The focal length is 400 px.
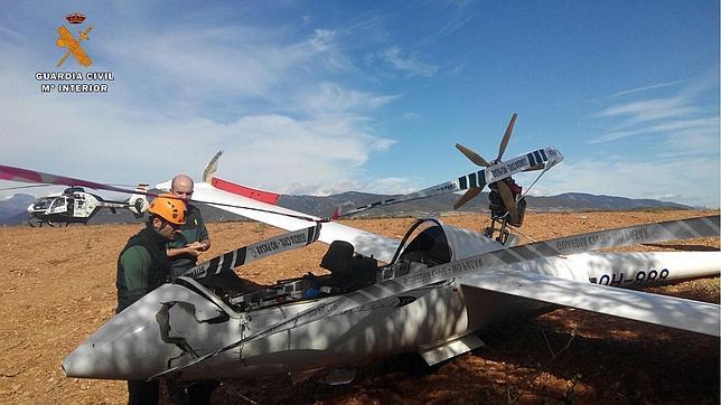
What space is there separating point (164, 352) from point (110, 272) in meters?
11.4

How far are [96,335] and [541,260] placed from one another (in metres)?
7.46

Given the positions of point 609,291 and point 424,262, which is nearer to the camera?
point 609,291

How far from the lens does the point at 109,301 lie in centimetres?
1060

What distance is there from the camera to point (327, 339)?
4.97 meters

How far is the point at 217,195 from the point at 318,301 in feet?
20.0

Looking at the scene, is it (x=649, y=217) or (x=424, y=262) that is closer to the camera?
(x=424, y=262)

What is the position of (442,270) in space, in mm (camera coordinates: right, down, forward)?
(1169, 962, 5629)

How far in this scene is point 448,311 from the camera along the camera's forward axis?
611 centimetres

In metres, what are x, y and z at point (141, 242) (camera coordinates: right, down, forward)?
(-2.75, 0.50, 4.97)

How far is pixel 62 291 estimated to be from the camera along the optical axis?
11.7 metres

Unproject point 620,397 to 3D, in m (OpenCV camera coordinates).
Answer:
(3.42, 2.57, 5.21)

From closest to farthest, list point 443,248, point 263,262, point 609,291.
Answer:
point 609,291
point 443,248
point 263,262

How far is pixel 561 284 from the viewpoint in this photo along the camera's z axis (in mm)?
5863

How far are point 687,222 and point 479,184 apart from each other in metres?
2.70

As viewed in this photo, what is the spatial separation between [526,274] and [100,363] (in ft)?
19.7

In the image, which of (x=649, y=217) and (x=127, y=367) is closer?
(x=127, y=367)

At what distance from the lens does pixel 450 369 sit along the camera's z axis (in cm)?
651

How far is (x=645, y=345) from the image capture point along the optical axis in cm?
673

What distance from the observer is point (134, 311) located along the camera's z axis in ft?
14.7

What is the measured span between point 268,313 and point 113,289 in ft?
30.6

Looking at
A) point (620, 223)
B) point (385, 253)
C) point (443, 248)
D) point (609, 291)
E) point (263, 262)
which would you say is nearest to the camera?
point (609, 291)

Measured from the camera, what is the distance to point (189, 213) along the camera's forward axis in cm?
710
